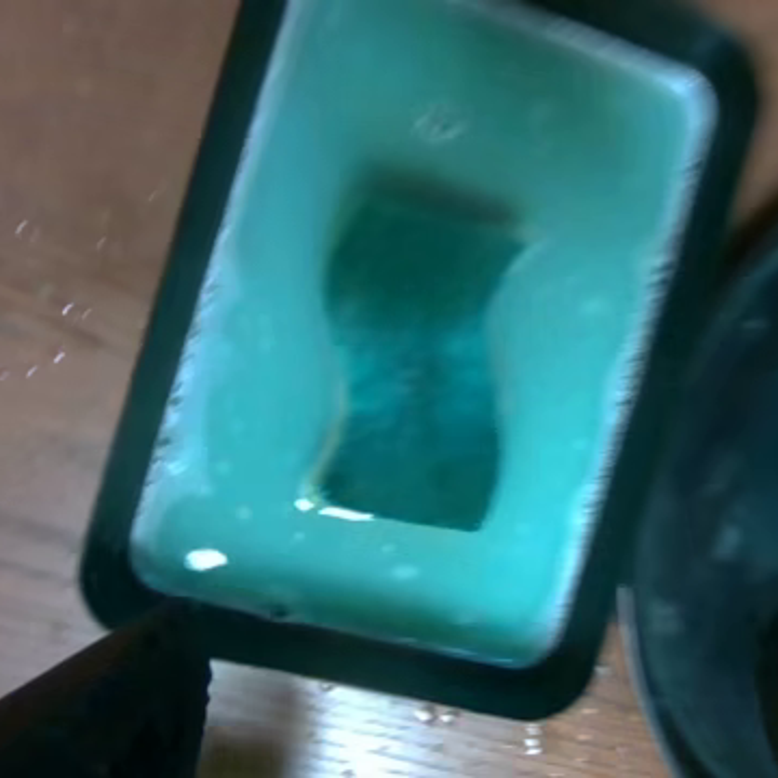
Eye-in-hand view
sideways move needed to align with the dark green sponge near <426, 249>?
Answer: Left: 0.8 in
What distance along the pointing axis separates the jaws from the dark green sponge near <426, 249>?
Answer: 7.6 in
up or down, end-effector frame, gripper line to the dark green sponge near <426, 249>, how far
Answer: Up: 0.1 in
